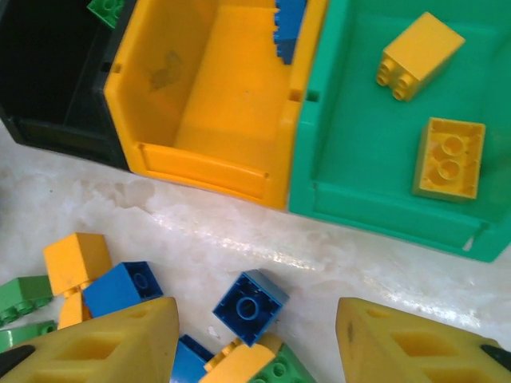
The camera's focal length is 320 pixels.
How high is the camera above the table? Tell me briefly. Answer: It's 23.4cm up.
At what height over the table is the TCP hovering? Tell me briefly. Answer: The drop is 13.8cm.
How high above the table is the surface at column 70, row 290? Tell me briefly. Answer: Its height is 2.8cm.
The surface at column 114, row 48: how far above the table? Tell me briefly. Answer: Its height is 8.0cm.
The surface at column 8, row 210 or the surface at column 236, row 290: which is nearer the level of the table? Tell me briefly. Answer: It's the surface at column 8, row 210.
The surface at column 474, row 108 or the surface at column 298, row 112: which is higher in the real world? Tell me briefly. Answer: It's the surface at column 298, row 112.
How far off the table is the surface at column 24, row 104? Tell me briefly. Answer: It's 4.2cm up.
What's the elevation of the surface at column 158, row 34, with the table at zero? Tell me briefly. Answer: Its height is 6.4cm.
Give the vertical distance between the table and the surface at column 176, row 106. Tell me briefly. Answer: Its height is 1.7cm.
